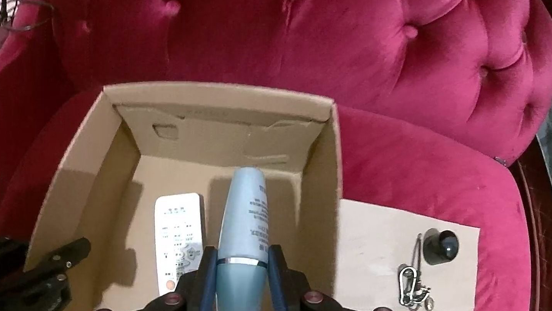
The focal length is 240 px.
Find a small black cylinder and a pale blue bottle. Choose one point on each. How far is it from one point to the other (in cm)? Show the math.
Small black cylinder: at (440, 245), depth ≈ 18.9 cm
Pale blue bottle: at (247, 216), depth ≈ 11.9 cm
Difference across the image ≈ 22.1 cm
Depth difference = 18.9 - 11.9 = 7.0 cm
Straight-line distance = √(difference across the image² + depth difference²) = √(22.1² + 7.0²) = 23.2 cm
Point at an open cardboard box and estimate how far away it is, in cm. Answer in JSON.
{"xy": [216, 92], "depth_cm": 17.8}
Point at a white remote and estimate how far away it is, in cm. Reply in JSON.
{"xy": [180, 232], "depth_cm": 21.6}
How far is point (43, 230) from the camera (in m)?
0.134
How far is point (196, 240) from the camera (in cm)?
21.4
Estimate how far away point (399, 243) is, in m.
0.224
